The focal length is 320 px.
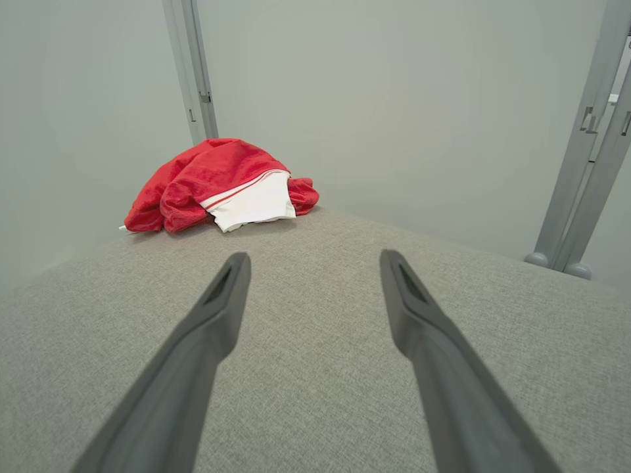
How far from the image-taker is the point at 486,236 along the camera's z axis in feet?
2.21

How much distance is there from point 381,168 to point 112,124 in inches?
27.38

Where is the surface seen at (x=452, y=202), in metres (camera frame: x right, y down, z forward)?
(0.287, -0.071, 0.692)

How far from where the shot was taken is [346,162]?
2.690 ft

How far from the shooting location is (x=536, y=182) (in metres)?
0.58

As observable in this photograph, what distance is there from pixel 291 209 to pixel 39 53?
0.71 meters

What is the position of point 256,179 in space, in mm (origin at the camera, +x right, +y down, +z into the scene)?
(-93, -90, 510)

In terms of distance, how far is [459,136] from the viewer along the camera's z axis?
0.63 meters

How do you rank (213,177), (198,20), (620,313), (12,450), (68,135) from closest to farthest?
(12,450), (620,313), (213,177), (68,135), (198,20)

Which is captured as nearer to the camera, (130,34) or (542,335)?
(542,335)

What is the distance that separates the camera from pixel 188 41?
927 millimetres

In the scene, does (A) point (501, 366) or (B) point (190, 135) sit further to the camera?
(B) point (190, 135)

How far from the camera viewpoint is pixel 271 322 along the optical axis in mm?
287

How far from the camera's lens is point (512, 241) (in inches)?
25.44

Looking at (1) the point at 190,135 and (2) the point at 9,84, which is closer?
(2) the point at 9,84

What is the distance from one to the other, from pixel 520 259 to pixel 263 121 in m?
0.74

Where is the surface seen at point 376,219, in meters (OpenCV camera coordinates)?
(0.152, -0.044, 0.826)

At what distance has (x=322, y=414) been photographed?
8.33 inches

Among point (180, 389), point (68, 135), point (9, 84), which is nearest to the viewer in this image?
point (180, 389)

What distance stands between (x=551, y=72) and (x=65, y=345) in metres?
0.73

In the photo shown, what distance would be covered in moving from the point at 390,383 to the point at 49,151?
88.9 centimetres

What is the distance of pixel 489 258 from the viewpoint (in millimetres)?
383

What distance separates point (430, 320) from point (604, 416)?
21.7 centimetres
